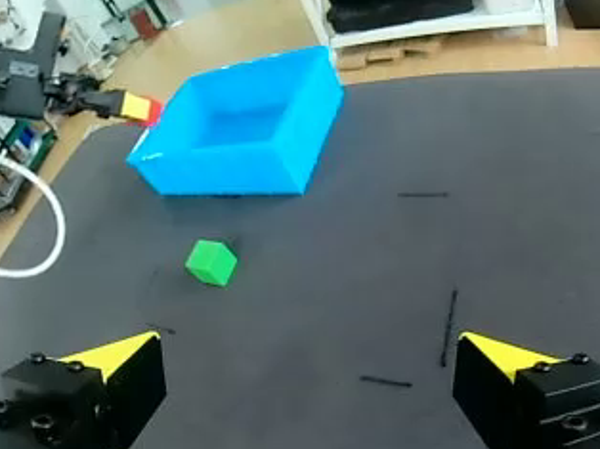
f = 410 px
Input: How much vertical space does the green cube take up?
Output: Around 3cm
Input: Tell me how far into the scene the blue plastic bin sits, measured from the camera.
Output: Around 52cm
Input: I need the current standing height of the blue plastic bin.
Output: Around 7cm
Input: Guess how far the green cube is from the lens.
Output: Around 35cm
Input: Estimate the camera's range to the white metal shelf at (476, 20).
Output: Around 160cm
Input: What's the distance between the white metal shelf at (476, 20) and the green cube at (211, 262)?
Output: Around 172cm
